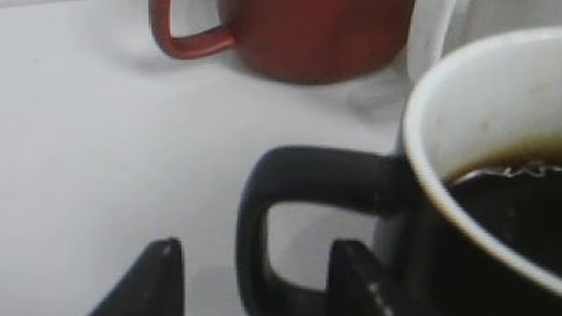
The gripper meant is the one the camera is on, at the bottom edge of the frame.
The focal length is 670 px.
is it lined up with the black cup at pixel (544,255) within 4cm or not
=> no
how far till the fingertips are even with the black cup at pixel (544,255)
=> 2.7cm from the fingertips.
